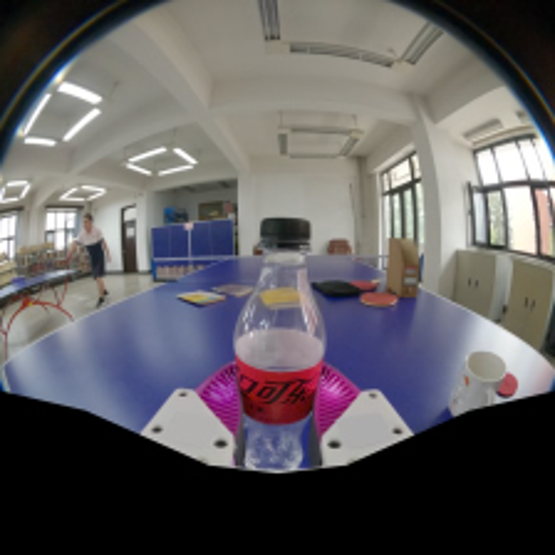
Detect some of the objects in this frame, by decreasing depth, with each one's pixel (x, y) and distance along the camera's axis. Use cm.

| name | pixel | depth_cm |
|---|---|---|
| red table tennis paddle | [365, 286] | 103.8 |
| black cloth pouch | [333, 288] | 97.8 |
| yellow booklet | [204, 296] | 94.8 |
| cardboard file box | [402, 268] | 82.5 |
| red table tennis paddle | [372, 298] | 81.6 |

